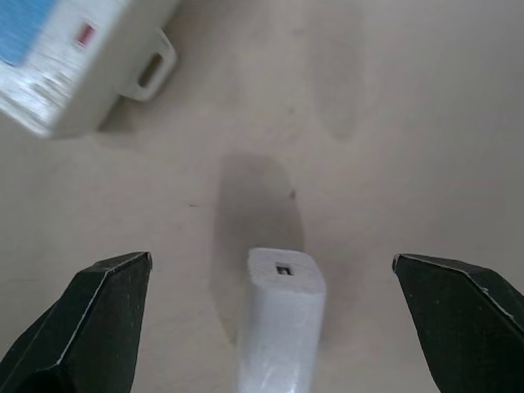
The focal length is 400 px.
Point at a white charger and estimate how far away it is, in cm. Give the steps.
Pixel: (279, 338)
Opposite edges: (238, 339), (316, 348)
Size in pixels = √((316 - 238)² + (348 - 339)²) = 79 px
True size ≈ 2.6 cm
Depth = focal length × true size / size in pixels = 400 × 2.6 / 79 = 13.2 cm
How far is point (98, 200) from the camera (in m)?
0.145
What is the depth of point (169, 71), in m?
0.133
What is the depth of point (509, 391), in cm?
6.5
